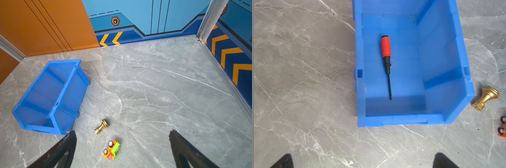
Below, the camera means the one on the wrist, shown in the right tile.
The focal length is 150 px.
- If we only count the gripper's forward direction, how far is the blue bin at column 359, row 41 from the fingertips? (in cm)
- Around 14.0cm forward.
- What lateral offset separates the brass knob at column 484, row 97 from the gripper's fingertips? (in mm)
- Maybe 243mm to the right.
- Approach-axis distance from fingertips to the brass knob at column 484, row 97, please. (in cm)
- About 18.1cm along the axis.
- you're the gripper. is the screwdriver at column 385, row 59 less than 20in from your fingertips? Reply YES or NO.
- YES.
